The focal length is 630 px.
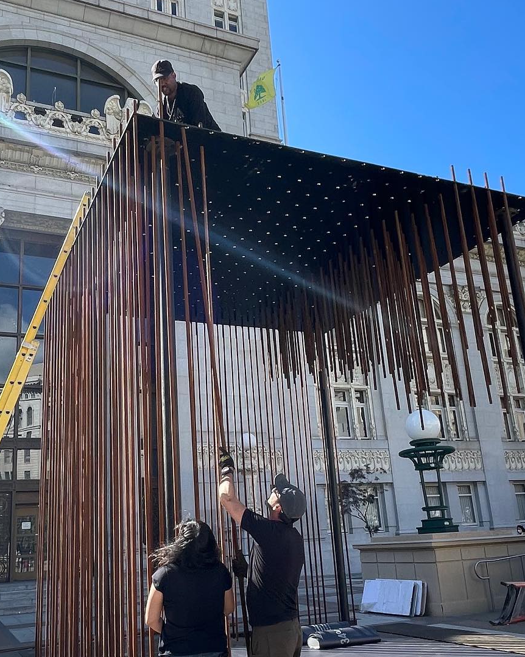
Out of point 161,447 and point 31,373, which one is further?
point 31,373

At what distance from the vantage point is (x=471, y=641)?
901 cm

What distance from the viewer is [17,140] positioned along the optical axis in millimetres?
22012

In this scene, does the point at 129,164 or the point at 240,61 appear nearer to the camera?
the point at 129,164

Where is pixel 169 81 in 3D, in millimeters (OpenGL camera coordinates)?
(-937, 2433, -6309)

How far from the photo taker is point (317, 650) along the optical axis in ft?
28.4

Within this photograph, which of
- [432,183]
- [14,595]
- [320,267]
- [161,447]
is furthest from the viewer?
[14,595]

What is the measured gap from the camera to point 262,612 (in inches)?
171

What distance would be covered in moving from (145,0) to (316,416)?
828 inches

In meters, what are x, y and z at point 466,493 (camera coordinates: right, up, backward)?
(9.49, -7.78, -29.54)

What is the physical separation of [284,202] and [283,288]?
268 centimetres

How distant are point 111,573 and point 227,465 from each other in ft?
7.39

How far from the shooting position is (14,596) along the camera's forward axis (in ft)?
56.3

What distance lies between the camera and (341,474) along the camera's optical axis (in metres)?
26.1

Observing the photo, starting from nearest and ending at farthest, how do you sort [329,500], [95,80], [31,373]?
[329,500] → [31,373] → [95,80]

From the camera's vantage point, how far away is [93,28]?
27.1 metres

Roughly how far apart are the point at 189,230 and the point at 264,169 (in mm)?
1949

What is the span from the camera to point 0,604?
16.2m

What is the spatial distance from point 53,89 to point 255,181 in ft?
73.6

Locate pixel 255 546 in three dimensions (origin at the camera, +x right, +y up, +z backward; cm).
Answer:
(-6, -179, -507)

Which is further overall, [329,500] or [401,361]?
[329,500]

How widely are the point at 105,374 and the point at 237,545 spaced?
2333 millimetres

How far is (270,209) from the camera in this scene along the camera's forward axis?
25.5 feet
